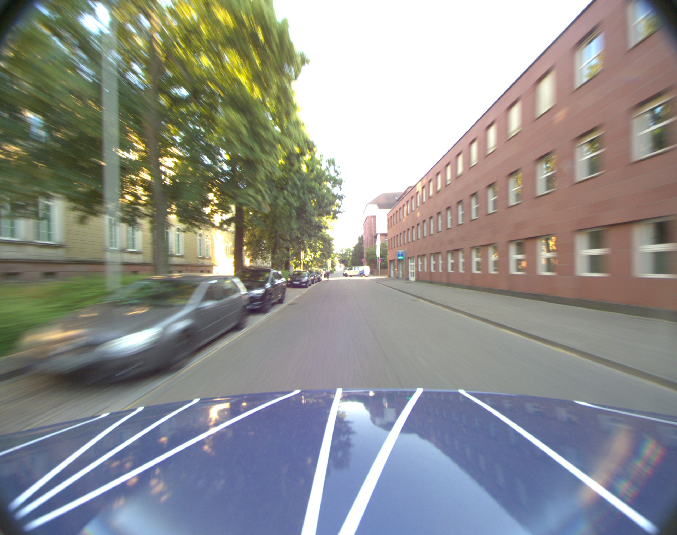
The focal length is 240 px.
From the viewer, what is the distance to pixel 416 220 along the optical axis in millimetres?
22903

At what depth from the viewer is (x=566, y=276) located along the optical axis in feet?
26.6

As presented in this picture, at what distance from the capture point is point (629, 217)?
6.32m

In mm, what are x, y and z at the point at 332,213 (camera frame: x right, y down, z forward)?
(-387, -3148, 13250)

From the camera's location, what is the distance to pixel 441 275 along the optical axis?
1788cm

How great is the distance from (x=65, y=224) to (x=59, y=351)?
67.0ft

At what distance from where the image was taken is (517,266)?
35.4ft

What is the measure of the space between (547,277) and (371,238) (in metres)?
52.0

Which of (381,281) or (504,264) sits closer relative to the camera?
(504,264)

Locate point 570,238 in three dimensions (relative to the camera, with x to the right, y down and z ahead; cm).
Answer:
(767, -106, 792)

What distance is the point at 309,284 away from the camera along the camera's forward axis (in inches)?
804

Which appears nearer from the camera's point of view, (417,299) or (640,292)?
(640,292)

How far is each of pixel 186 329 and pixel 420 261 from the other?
21.5 metres

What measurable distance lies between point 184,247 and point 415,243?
26567 mm

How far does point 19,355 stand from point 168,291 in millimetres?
1810

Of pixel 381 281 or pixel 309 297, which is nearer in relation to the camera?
pixel 309 297

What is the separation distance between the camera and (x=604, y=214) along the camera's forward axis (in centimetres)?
692

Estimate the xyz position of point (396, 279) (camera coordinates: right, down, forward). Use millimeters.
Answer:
(7015, 1125, 29609)

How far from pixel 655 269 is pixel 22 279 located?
27537 mm

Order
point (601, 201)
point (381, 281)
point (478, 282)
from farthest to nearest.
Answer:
point (381, 281), point (478, 282), point (601, 201)

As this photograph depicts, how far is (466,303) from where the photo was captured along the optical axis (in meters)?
10.00

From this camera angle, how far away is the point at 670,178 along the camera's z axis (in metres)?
5.53

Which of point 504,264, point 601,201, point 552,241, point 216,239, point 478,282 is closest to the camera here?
point 601,201
